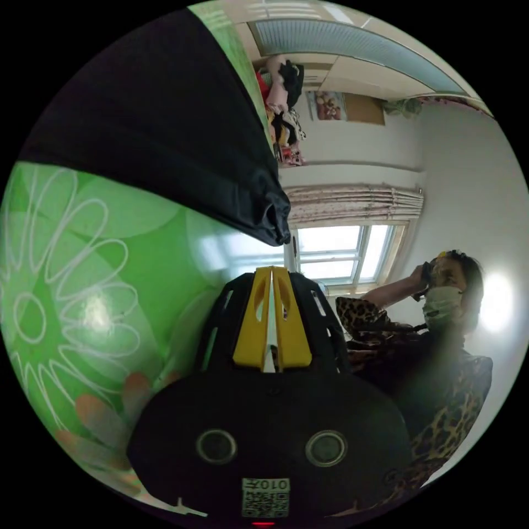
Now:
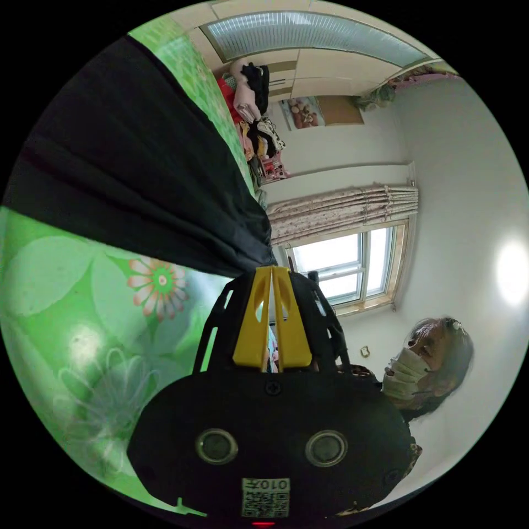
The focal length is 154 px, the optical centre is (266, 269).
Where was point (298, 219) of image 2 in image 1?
[307, 206]
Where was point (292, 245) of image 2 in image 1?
[298, 227]
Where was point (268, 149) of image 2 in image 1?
[289, 138]
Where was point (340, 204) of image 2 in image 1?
[347, 198]
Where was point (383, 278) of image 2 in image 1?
[377, 269]
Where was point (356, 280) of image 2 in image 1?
[351, 266]
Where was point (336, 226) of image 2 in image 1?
[340, 216]
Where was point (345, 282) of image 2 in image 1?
[341, 267]
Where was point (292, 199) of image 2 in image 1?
[305, 186]
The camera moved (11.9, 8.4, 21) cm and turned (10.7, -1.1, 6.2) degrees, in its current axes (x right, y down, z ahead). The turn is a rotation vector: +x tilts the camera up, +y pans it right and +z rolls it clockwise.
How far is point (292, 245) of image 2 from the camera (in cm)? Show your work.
Match in image 1: (298, 227)
Lens distortion: small
Corrected for the turn = (298, 227) rotated by (-10.7, 1.1, -6.2) degrees = (297, 253)
Shift in y = 253 - 245 = 8 px, too small to triangulate
Estimated depth ≈ 209.9 cm
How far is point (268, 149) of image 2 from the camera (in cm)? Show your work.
Match in image 1: (289, 138)
Lens distortion: too large to triangulate
Estimated depth ≈ 131.5 cm
